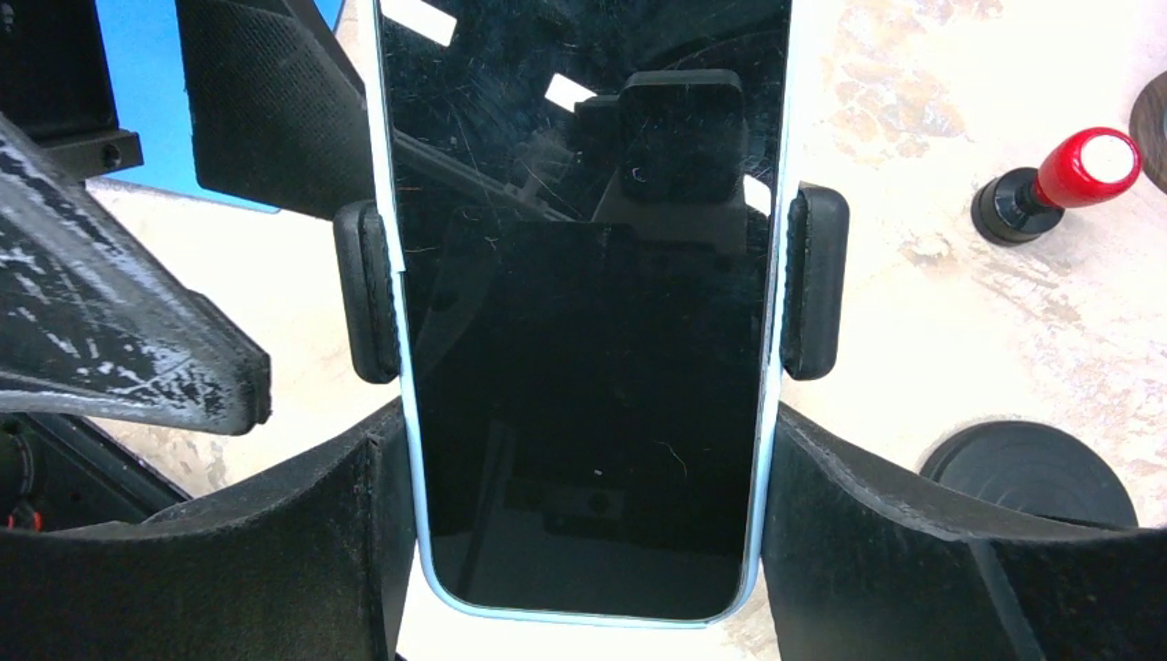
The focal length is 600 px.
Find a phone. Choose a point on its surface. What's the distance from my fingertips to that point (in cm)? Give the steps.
Where the fingertips would meet: pixel (588, 401), depth: about 15.0 cm
Phone: pixel (581, 117), depth: about 10.5 cm
Forward = object depth - fingertip depth = 10.5 - 15.0 = -4.5 cm
Right of the fingertips: about -0.1 cm
Down from the fingertips: about -5.4 cm
Distance = sqrt(forward^2 + right^2 + down^2) = sqrt((-4.5)^2 + (-0.1)^2 + (-5.4)^2) = 7.0 cm
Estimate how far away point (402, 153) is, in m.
0.108
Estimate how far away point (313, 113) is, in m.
0.157
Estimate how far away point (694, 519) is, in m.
0.125
